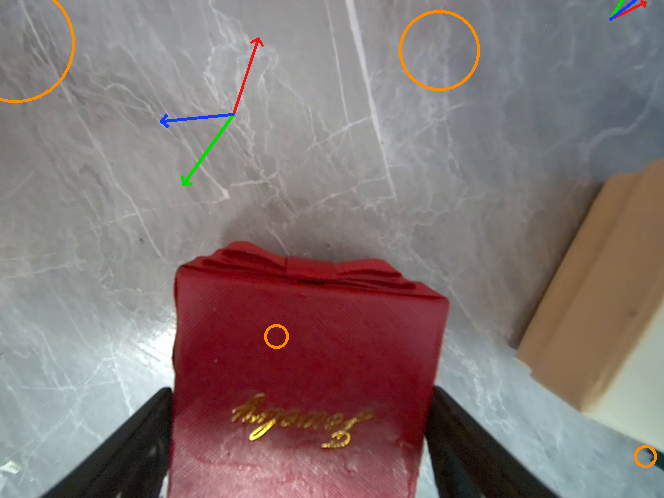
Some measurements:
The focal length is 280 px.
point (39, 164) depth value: 0.096m
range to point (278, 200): 0.113m
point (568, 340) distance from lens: 0.117m
